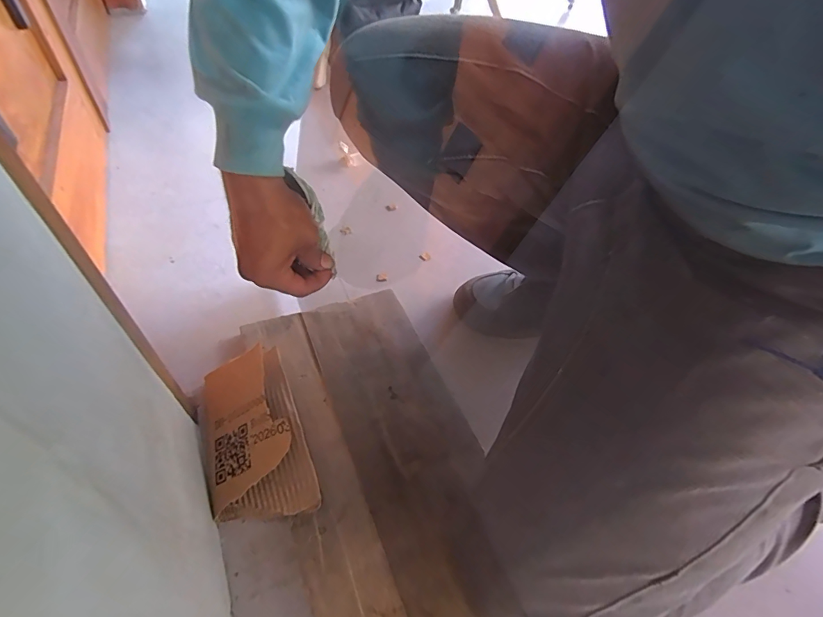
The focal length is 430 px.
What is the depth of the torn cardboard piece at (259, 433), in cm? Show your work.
Opposite edges: (253, 345), (293, 515)
Physical size ≈ 19.3 cm
Size in pixels = √((293 - 253)² + (515 - 345)²) = 175 px
Distance = focal length · physical size / size in pixels = 430 · 19.3 / 175 = 47.4 cm
